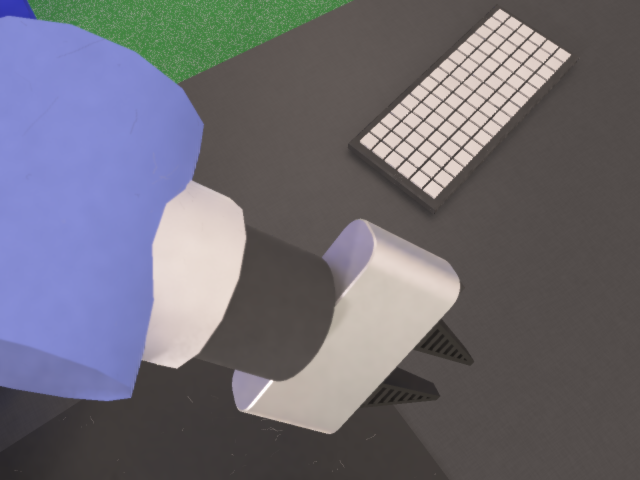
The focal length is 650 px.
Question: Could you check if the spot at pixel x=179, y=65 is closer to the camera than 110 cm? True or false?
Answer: False.

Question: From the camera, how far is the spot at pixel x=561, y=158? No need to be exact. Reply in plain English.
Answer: Seen from the camera, the spot at pixel x=561, y=158 lies at a depth of 77 cm.

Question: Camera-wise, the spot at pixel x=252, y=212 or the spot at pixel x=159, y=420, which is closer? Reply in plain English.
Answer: Between the spot at pixel x=252, y=212 and the spot at pixel x=159, y=420, the one closer to the camera is the spot at pixel x=159, y=420.

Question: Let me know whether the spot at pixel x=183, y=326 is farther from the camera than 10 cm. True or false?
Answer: True.

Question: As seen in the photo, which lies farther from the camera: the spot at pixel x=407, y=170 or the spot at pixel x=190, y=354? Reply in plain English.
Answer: Of the spot at pixel x=407, y=170 and the spot at pixel x=190, y=354, the one with the larger depth is the spot at pixel x=407, y=170.

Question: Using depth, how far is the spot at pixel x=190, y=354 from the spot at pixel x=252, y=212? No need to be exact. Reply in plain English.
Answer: The distance from the spot at pixel x=190, y=354 to the spot at pixel x=252, y=212 is 48 cm.

